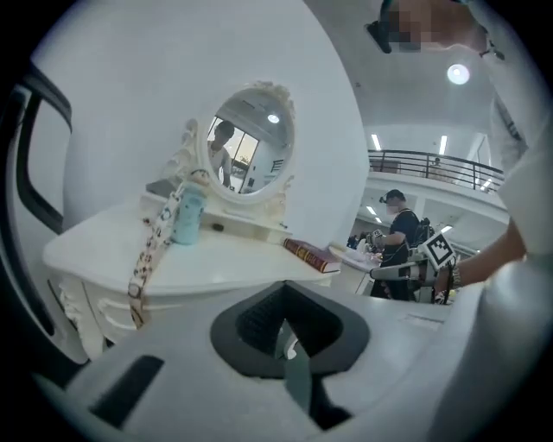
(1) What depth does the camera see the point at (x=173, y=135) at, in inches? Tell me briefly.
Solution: The camera is separated from the point at (x=173, y=135) by 15 in.
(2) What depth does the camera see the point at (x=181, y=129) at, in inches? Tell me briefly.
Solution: The camera is separated from the point at (x=181, y=129) by 15 in.
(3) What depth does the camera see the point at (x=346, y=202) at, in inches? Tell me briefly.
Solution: The camera is separated from the point at (x=346, y=202) by 54 in.
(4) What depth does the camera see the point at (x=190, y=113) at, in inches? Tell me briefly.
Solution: The camera is separated from the point at (x=190, y=113) by 15 in.
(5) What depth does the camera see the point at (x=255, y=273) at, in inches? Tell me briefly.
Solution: The camera is separated from the point at (x=255, y=273) by 14 in.
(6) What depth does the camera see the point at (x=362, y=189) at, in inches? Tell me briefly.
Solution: The camera is separated from the point at (x=362, y=189) by 65 in.
